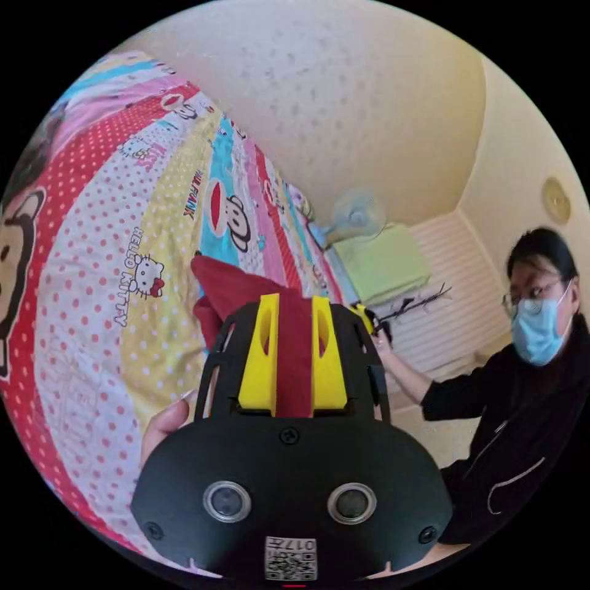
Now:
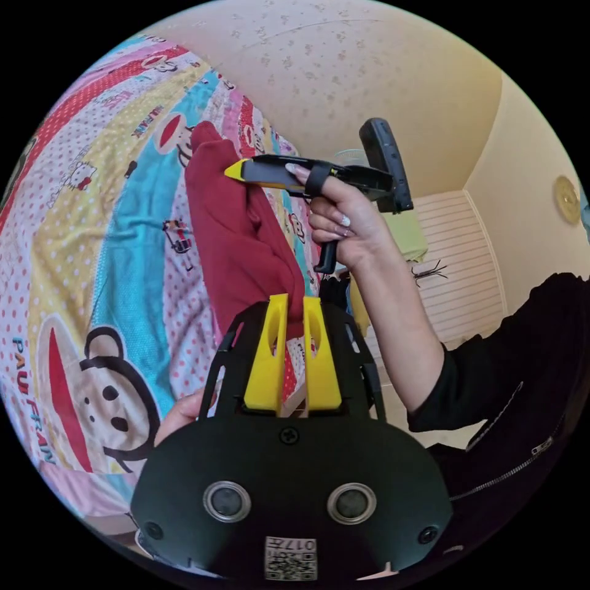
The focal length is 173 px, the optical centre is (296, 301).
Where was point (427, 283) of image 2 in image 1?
[434, 306]
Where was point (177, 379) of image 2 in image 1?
hidden
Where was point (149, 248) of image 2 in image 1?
hidden
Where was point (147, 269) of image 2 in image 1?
hidden
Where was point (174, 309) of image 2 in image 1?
hidden
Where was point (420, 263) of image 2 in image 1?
[425, 288]
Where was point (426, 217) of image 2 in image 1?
[425, 242]
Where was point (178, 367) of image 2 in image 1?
hidden
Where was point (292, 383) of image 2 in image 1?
hidden
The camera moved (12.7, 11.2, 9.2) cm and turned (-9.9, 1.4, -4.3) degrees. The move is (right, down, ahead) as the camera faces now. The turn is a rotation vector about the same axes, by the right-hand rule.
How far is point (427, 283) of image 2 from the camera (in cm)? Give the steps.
Match in image 1: (434, 306)
Lens distortion: too large to triangulate
Depth by eye: about 204.5 cm
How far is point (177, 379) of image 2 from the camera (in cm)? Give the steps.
Match in image 1: hidden, so can't triangulate
Depth by eye: about 21.3 cm
